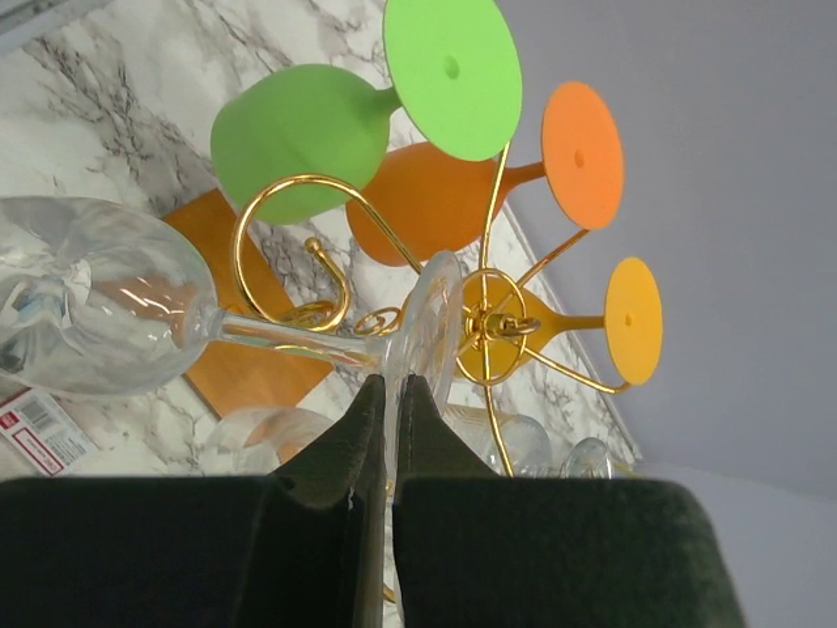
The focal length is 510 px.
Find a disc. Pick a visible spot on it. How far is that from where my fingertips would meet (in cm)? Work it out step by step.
Where the fingertips would meet: pixel (399, 385), depth: about 14.9 cm
Disc: pixel (580, 134), depth: about 26.1 cm
Ahead = object depth - fingertip depth = 26.1 - 14.9 = 11.2 cm
Right of the fingertips: about 8.7 cm
Down from the fingertips: about -11.4 cm
Distance = sqrt(ahead^2 + right^2 + down^2) = sqrt(11.2^2 + 8.7^2 + (-11.4)^2) = 18.2 cm
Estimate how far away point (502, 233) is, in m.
0.765
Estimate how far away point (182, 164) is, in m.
0.453
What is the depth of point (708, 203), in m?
0.593
